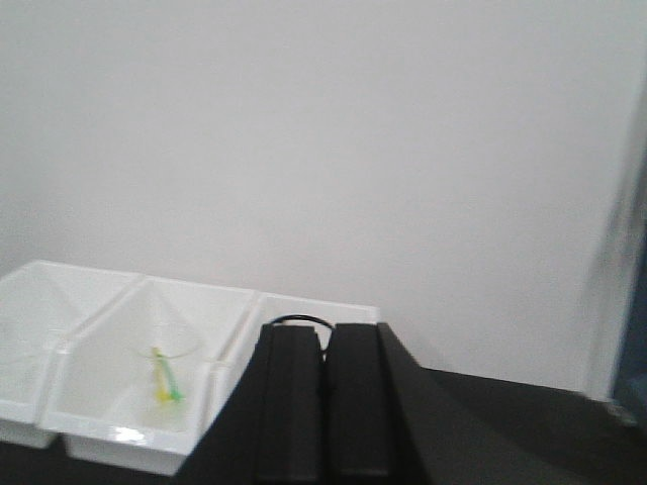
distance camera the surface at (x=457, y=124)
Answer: 61.4 centimeters
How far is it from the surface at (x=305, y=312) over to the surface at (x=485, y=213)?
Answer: 26.4 centimeters
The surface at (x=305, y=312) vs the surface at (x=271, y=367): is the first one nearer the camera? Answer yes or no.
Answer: no
